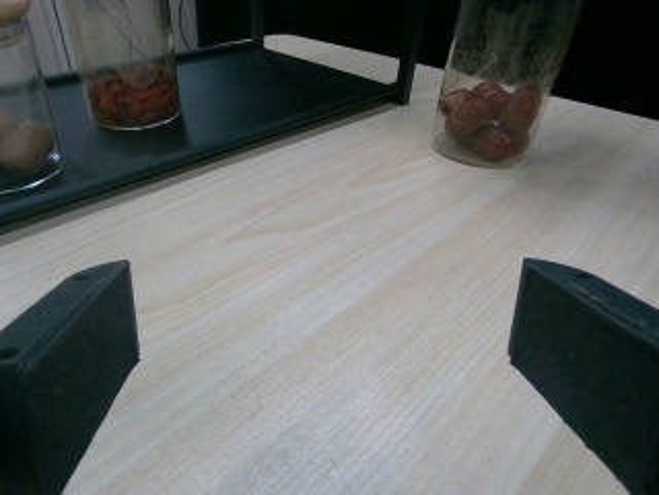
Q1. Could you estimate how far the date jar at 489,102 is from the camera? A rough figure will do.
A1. 28 centimeters

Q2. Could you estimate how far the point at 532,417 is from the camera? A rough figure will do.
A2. 15 centimeters

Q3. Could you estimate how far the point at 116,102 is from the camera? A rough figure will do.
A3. 28 centimeters

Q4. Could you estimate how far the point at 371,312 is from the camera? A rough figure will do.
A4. 18 centimeters

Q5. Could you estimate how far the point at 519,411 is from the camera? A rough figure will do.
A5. 15 centimeters

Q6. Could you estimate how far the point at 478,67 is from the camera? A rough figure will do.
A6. 27 centimeters

